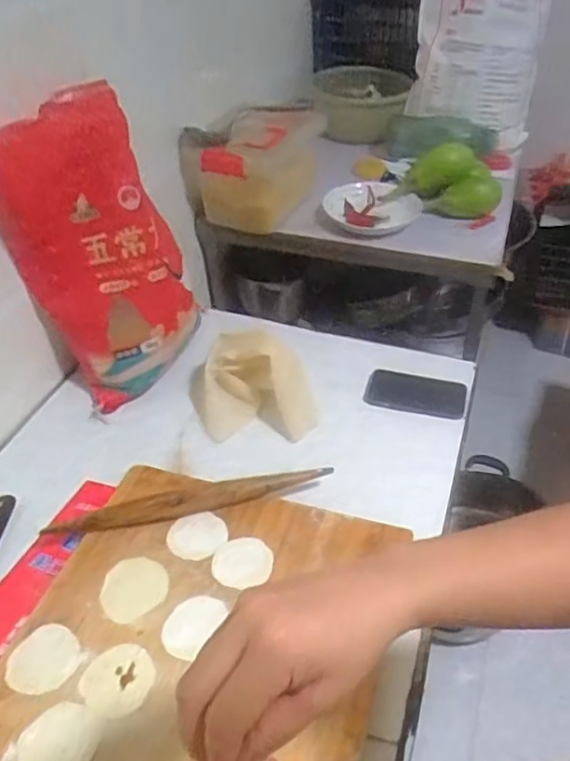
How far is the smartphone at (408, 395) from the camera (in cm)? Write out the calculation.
Opposite edges: (366, 386), (466, 403)
Real size across the view ≈ 15.6 cm
Size in pixels = √((466 - 366)² + (403 - 386)²) = 101 px
Focal length ≈ 630 px
Depth = focal length · real size / size in pixels = 630 · 15.6 / 101 = 97.3 cm
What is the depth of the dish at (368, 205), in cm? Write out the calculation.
Opposite edges: (320, 206), (423, 206)
Real size across the view ≈ 21.3 cm
Size in pixels = 423 - 320 = 103 px
Depth = focal length · real size / size in pixels = 630 · 21.3 / 103 = 130.3 cm
